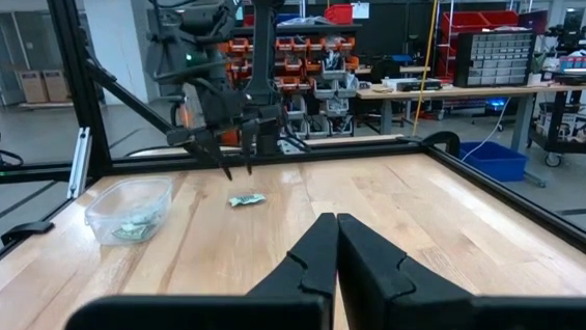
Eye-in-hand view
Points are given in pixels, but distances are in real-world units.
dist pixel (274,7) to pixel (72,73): 409 millimetres
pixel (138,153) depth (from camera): 817 millimetres
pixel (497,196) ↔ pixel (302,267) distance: 574 millimetres
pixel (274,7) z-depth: 692 millimetres
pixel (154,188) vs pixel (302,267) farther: pixel (154,188)
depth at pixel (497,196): 535 millimetres
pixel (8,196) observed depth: 2751 millimetres
